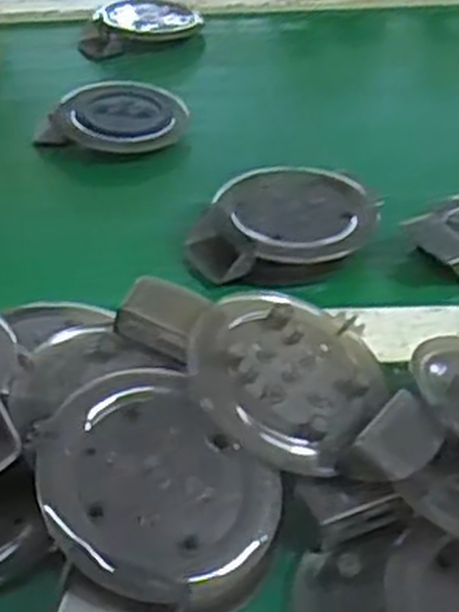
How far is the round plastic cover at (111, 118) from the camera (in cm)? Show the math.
Edges: (51, 110), (187, 126)
Real size ≈ 9.4 cm
Size in the image = √((187 - 51)² + (126 - 110)²) = 137 px
Focal length ≈ 880 px
Depth = focal length · real size / size in the image = 880 · 9.4 / 137 = 60.4 cm
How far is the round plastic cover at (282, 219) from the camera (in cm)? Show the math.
Edges: (192, 224), (375, 228)
Real size ≈ 10.4 cm
Size in the image = √((375 - 192)² + (228 - 224)²) = 183 px
Depth = focal length · real size / size in the image = 880 · 10.4 / 183 = 50.0 cm
